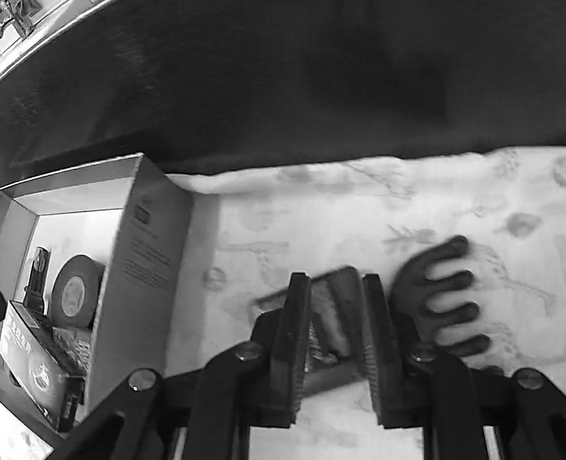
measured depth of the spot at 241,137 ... 20.9 centimetres
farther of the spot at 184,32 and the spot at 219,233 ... The spot at 219,233
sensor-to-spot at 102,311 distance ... 17.8 centimetres
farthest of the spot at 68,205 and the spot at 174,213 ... The spot at 68,205
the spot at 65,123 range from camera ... 22.0 centimetres
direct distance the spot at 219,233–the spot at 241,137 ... 7.7 centimetres
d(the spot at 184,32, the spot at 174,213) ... 13.7 centimetres
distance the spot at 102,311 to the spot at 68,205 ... 20.1 centimetres
